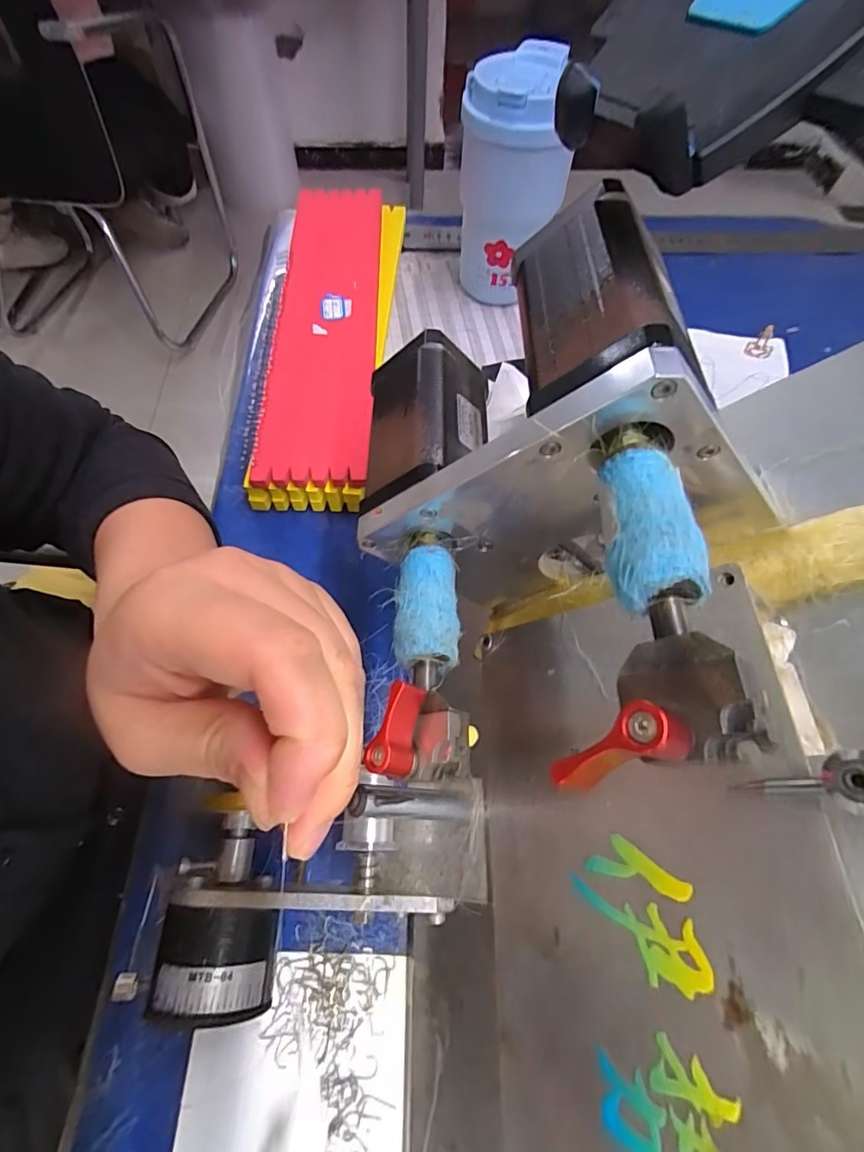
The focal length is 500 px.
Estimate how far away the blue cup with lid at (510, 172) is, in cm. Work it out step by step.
Endpoints: (513, 49), (513, 304)
Physical span ~ 20.4 cm
Span in the image = 304 - 49 = 255 px
Depth = focal length * physical span / span in the image = 500 * 20.4 / 255 = 40.0 cm
